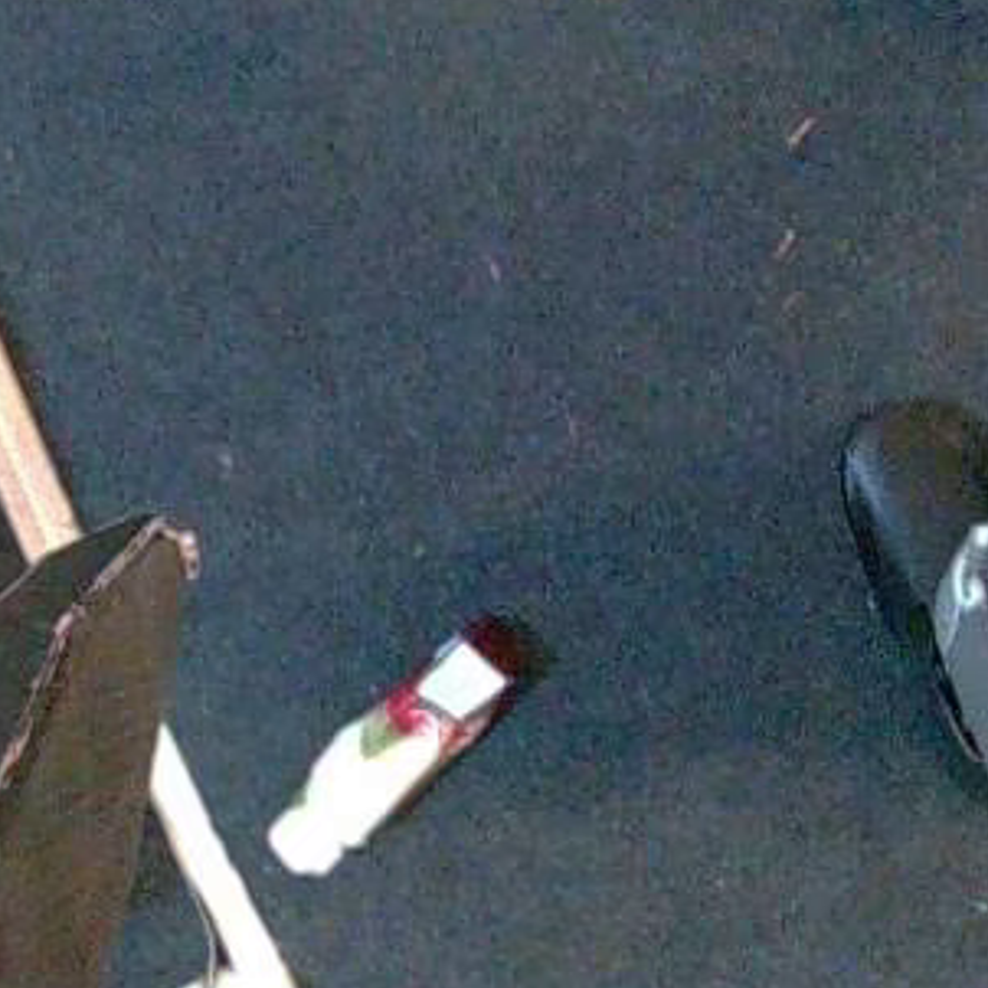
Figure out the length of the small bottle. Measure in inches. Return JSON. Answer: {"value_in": 6.5}
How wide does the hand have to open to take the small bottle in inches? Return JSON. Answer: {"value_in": 1.7}
